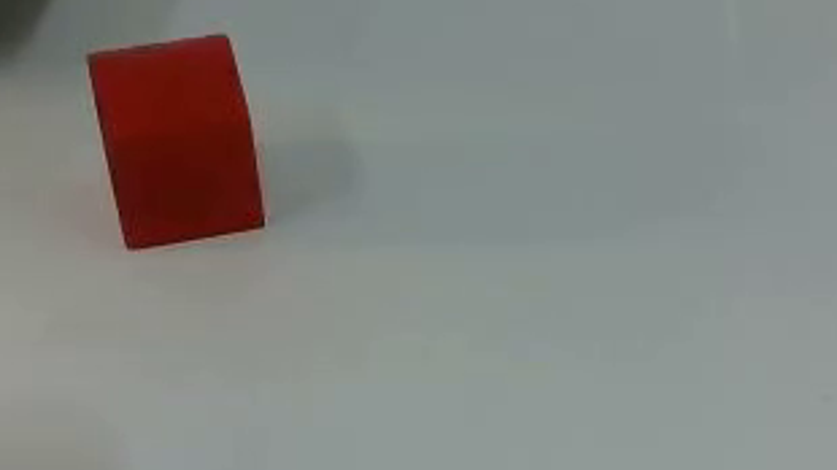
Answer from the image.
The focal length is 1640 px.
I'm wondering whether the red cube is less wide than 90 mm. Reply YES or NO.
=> YES.
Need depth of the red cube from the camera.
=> 535 mm.
